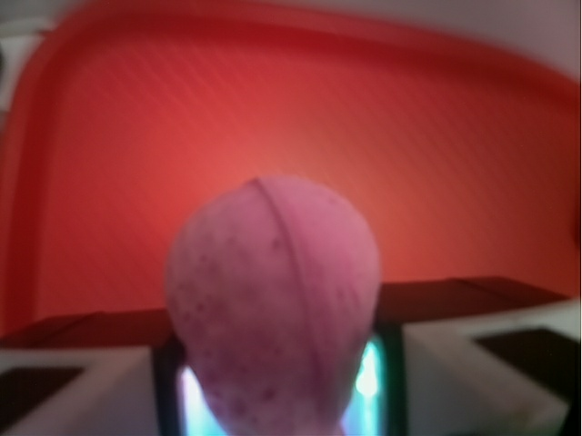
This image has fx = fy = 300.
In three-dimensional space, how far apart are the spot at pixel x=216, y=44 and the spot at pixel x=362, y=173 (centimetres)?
10.0 centimetres.
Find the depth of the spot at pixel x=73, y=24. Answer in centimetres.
13.9 centimetres.
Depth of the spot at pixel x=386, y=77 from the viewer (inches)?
6.2 inches.
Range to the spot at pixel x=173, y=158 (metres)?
0.149 metres.
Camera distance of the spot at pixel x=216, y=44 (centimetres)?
15.0 centimetres.
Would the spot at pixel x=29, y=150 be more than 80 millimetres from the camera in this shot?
Yes.
